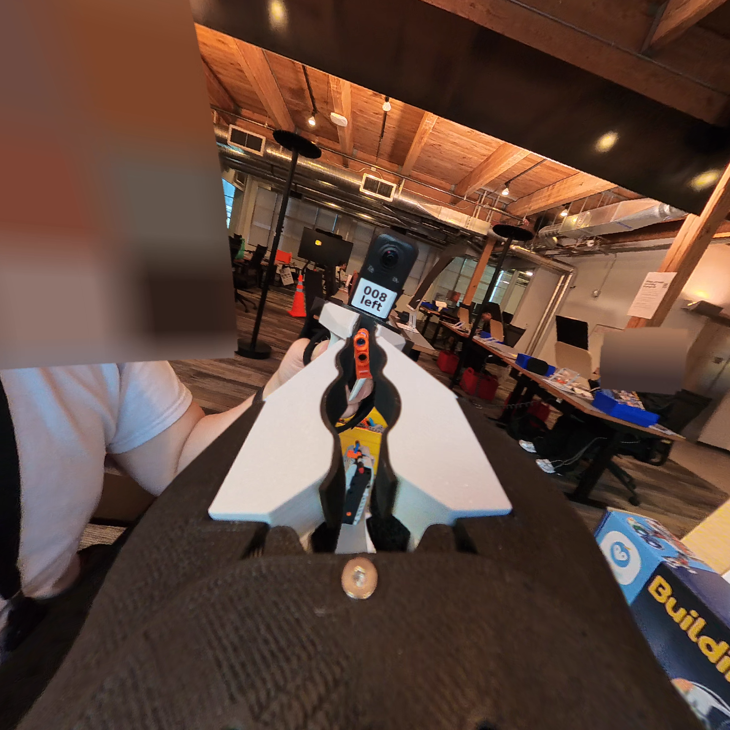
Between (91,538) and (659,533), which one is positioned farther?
(91,538)

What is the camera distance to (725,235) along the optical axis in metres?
4.19

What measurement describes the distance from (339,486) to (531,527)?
0.04 metres

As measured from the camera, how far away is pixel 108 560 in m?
0.32

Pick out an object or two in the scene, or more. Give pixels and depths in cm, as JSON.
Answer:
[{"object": "small partly built model", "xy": [357, 482], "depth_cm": 47.0}]

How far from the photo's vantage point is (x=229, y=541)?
5.9 centimetres

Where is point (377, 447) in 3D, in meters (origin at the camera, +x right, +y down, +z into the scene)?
(0.024, 0.164, 0.606)

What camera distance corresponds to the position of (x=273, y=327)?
14.265ft

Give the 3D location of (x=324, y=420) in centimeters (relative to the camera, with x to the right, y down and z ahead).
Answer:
(-1.1, 1.6, 8.7)

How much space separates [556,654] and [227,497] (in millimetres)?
63

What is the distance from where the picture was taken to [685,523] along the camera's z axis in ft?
8.17

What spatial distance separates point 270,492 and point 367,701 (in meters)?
0.04

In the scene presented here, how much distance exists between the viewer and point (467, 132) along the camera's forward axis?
4.56 metres

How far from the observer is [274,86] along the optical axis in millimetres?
4834

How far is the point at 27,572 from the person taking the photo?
263 mm

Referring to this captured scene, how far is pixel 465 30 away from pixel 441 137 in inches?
112.79

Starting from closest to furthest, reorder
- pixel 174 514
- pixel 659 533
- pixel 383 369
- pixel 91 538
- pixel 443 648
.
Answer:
pixel 443 648
pixel 174 514
pixel 383 369
pixel 659 533
pixel 91 538

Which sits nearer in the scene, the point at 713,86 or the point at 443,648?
the point at 443,648
